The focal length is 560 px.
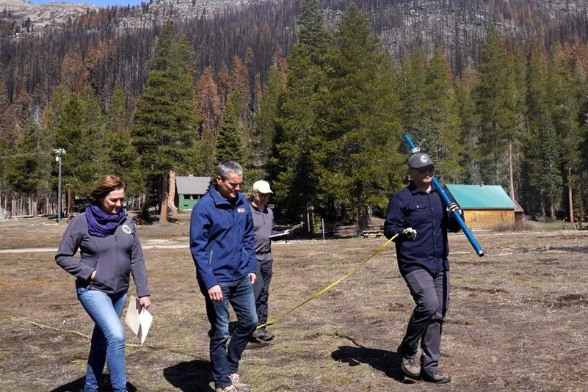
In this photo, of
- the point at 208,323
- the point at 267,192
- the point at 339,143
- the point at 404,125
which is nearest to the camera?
the point at 267,192

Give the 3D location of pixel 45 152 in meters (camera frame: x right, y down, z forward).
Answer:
(-30.00, -5.27, 68.86)

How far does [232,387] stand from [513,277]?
9.66 meters

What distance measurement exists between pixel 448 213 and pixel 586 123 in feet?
198

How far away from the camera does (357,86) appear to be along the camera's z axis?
33.7m

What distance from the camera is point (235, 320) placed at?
9413 mm

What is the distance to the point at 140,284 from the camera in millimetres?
4979

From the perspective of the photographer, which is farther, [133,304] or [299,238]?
[299,238]

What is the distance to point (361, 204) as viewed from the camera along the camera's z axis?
3348 cm

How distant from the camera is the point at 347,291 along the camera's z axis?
12.1 metres

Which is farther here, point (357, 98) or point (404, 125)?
point (404, 125)

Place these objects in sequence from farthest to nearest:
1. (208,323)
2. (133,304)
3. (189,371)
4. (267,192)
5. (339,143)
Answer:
(339,143), (208,323), (267,192), (189,371), (133,304)

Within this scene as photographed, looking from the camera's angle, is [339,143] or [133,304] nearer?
[133,304]

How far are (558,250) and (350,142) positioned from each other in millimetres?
15436

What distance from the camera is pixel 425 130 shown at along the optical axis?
53390 mm

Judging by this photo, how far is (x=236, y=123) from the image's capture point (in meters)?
58.7

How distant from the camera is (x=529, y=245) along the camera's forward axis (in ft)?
75.7

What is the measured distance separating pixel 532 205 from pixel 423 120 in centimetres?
2559

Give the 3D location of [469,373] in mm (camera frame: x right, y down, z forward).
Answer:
(1764, 1783, 5596)

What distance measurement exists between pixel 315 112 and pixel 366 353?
3304 centimetres

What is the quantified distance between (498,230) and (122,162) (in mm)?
36181

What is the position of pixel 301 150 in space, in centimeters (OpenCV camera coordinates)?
(50, -311, 3832)

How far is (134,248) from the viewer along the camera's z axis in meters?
4.99
